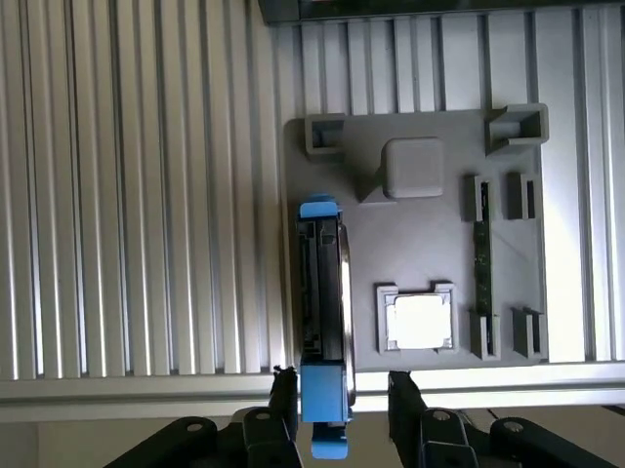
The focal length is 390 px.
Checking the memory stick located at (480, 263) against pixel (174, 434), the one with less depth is pixel (174, 434).
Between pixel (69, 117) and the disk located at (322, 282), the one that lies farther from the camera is pixel (69, 117).
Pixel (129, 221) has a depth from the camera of 33 cm.
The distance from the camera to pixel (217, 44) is 33 cm.
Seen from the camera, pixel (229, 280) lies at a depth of 33 cm.
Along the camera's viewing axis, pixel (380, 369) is 32 cm out.
